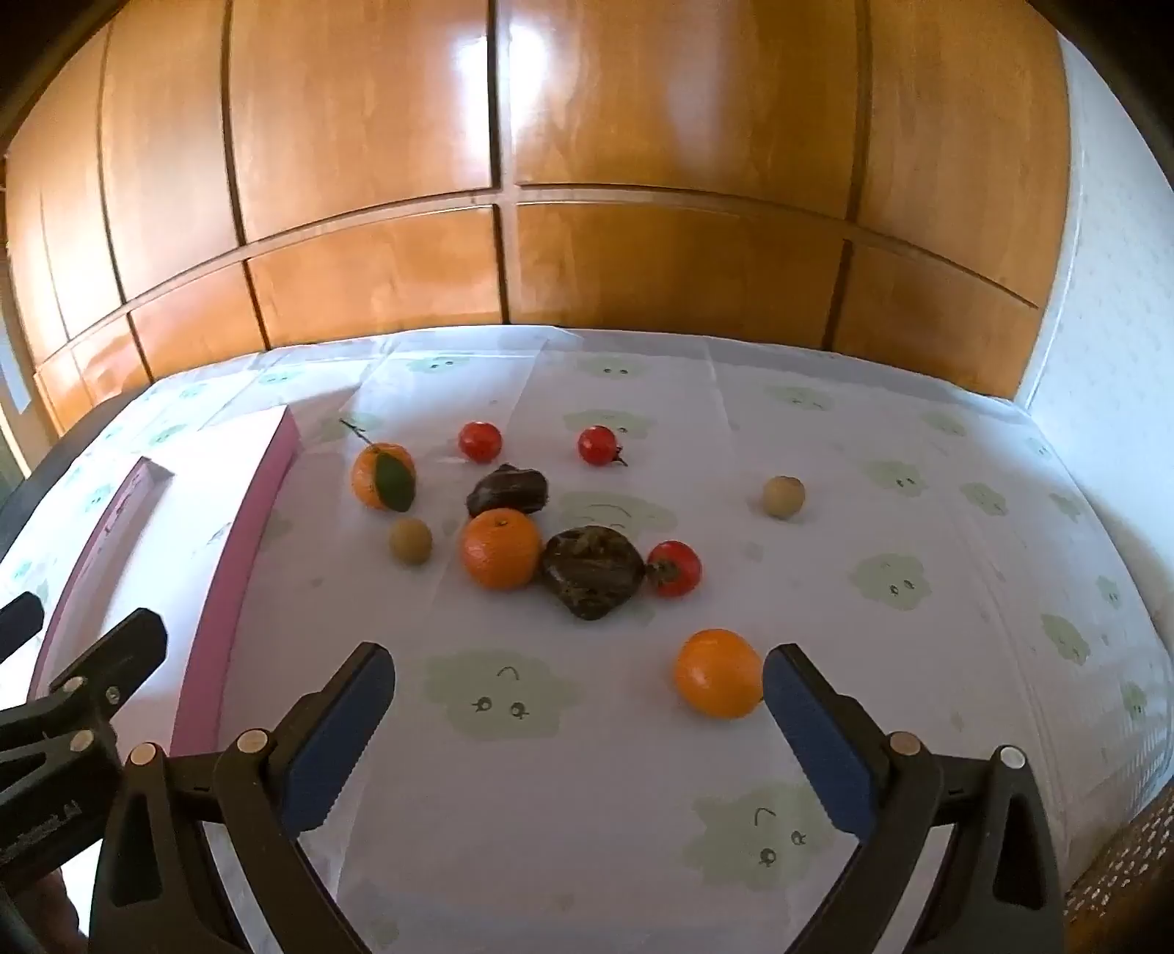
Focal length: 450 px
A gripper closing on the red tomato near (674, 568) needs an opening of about 26 mm.
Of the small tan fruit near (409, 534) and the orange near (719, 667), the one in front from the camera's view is the orange.
